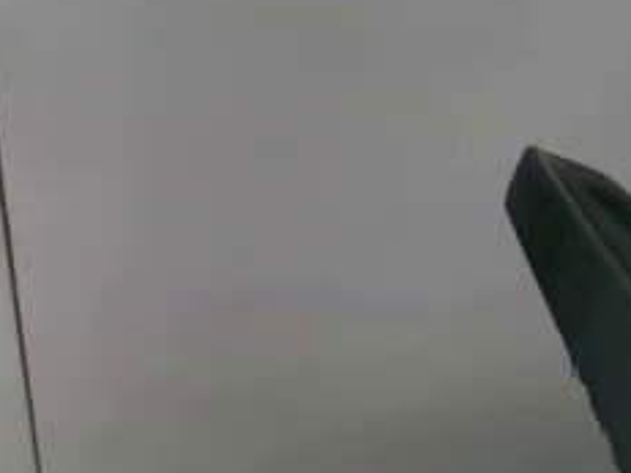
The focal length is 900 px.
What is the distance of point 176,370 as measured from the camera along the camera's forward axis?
0.42 metres

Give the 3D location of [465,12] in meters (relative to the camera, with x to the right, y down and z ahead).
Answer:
(0.043, -0.067, 0.282)

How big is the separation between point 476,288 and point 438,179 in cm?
8.9

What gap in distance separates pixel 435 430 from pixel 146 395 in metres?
0.19

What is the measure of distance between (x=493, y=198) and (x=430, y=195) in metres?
0.03

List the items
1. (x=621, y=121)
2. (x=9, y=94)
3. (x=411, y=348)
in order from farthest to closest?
(x=411, y=348), (x=621, y=121), (x=9, y=94)

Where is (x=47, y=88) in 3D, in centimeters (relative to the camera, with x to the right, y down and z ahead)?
(-8.1, -4.5, 26.1)

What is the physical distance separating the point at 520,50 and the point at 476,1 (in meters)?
0.03

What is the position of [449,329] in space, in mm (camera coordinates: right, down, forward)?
(59, 44, 447)

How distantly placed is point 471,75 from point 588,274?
0.20 m

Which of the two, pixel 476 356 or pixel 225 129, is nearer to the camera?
pixel 225 129

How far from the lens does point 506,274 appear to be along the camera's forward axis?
0.42 meters

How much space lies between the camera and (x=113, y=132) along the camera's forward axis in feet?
0.93

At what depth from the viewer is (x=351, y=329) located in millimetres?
427

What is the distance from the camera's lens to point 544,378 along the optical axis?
519 mm

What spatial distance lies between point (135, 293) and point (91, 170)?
8.1cm

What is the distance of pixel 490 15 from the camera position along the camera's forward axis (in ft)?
0.94

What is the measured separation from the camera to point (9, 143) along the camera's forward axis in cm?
27.6

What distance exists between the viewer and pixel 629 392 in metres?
0.11

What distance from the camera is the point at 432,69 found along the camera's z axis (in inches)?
11.75

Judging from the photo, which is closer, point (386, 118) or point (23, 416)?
point (386, 118)

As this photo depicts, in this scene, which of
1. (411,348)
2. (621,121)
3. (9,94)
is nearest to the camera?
(9,94)

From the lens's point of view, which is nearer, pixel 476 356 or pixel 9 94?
pixel 9 94
